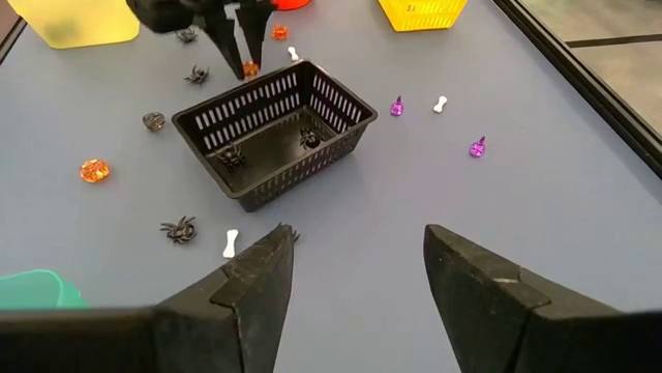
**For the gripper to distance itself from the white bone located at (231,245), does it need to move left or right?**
Right.

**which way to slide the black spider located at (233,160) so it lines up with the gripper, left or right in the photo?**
Right.

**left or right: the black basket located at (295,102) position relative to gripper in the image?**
Left.

